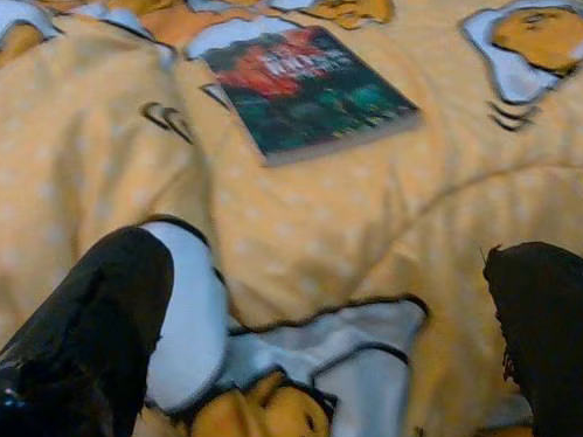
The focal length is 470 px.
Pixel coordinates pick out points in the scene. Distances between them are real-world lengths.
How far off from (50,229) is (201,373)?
119 mm

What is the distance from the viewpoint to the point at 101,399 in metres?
0.066

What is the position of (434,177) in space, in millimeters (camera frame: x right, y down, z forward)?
(109, -32, 361)

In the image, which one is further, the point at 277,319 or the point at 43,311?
the point at 277,319

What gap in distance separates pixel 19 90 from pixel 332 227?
9.86 inches

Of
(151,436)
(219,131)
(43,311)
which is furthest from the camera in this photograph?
(219,131)

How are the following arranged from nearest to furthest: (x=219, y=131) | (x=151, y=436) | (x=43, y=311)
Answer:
(x=43, y=311)
(x=151, y=436)
(x=219, y=131)

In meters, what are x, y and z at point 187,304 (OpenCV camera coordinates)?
(-0.060, 0.049, 0.273)

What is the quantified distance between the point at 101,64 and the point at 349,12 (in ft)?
1.068

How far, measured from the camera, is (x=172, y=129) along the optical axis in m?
0.328

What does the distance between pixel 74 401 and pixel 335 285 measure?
0.270m

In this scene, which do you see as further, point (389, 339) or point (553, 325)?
point (389, 339)

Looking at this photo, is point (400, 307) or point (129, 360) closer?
point (129, 360)

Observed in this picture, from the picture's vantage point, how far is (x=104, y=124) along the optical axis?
0.305m

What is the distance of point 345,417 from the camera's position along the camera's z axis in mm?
326

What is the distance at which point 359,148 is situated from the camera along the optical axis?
36.8 centimetres

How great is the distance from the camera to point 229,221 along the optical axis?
1.039 ft

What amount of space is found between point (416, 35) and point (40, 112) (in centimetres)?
37.8

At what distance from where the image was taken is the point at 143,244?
93 millimetres

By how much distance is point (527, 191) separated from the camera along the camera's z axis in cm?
37.5

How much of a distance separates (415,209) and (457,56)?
20.7 cm

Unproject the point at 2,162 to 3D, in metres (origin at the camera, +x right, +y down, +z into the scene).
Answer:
(-0.179, -0.034, 0.292)

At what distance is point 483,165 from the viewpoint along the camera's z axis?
0.374 m
